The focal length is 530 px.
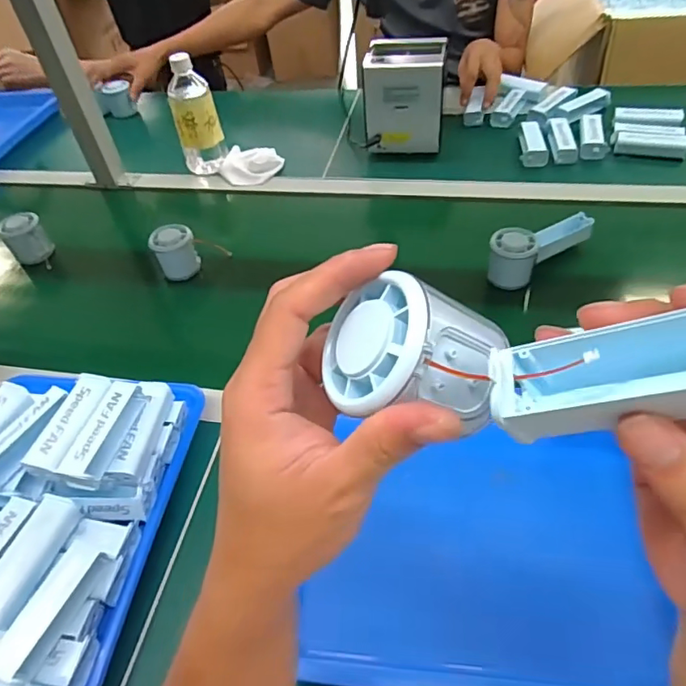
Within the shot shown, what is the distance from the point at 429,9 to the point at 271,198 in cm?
57.7

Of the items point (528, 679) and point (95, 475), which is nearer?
point (528, 679)

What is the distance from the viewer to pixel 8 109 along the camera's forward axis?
128.8 centimetres

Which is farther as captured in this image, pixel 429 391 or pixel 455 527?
pixel 455 527

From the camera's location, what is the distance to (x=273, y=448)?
0.200 meters

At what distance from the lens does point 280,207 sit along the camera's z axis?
3.395ft

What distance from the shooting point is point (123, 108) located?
1.114m

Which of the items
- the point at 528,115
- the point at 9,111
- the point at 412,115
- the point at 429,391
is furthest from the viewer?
the point at 9,111

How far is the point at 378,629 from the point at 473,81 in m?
0.899

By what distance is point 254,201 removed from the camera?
101.1 cm

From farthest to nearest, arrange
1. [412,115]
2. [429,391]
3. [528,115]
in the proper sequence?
[528,115] > [412,115] > [429,391]

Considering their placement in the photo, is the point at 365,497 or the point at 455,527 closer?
the point at 365,497

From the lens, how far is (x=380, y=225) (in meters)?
1.088

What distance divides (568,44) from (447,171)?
43.5cm

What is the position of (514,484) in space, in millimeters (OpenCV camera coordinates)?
(143, 119, 442)

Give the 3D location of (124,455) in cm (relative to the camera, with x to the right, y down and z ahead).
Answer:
(-20.3, 10.4, 49.0)

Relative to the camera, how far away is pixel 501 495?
44.7 centimetres

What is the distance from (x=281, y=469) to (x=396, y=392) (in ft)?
0.177

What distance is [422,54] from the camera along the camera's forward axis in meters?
0.834

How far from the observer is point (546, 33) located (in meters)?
1.173

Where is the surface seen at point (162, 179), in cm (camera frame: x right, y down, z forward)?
(-32.9, -29.6, 95.8)

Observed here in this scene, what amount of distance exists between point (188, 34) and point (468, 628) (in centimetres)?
126.4

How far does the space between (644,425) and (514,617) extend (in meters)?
0.328
